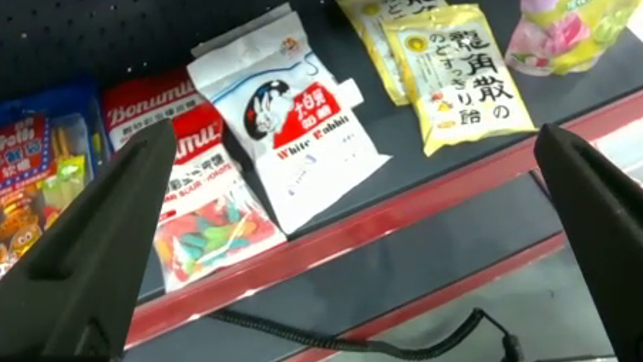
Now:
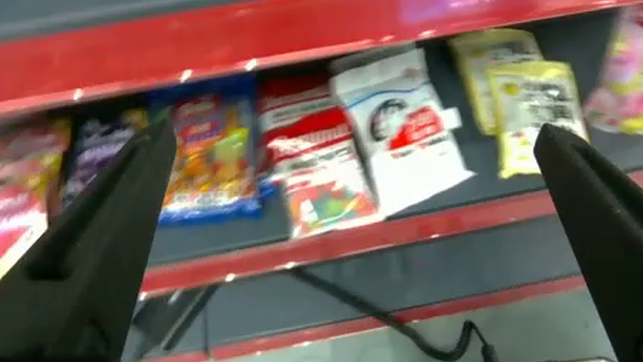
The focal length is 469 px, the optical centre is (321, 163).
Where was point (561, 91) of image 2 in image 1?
[474, 38]
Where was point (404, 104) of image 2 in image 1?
[285, 86]
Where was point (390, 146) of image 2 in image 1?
[275, 142]
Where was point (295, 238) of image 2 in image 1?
[171, 290]
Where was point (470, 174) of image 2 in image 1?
[385, 159]
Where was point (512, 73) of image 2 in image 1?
[415, 25]
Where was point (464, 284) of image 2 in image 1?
[414, 284]
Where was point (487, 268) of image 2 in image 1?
[436, 260]
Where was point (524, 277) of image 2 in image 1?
[478, 260]
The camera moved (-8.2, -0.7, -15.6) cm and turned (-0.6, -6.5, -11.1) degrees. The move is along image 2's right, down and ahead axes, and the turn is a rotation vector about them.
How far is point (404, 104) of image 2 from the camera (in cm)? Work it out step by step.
Match in image 1: (285, 86)
Lens distortion: small
With the camera's turn undone = (285, 86) rotated by (0.6, 6.5, 11.1) degrees = (354, 81)
Parallax in x = 354 − 404 = -50 px
Pixels from centre = 354 − 321 = 33 px
Depth = (focal length × move right − pixels from centre × move ahead) ÷ parallax = (469 × (-8.2) − 33 × (-15.6)) ÷ (-50) = (-3845.8 − (-514.8)) ÷ (-50) = -3331 ÷ (-50) = 66.6 cm
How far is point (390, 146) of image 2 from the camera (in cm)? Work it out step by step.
Match in image 1: (275, 142)
Lens distortion: small
With the camera's turn undone = (275, 142) rotated by (0.6, 6.5, 11.1) degrees = (333, 134)
Parallax in x = 333 − 390 = -57 px
Pixels from centre = 333 − 321 = 12 px
Depth = (focal length × move right − pixels from centre × move ahead) ÷ parallax = (469 × (-8.2) − 12 × (-15.6)) ÷ (-57) = (-3845.8 − (-187.2)) ÷ (-57) = -3658.6 ÷ (-57) = 64.2 cm
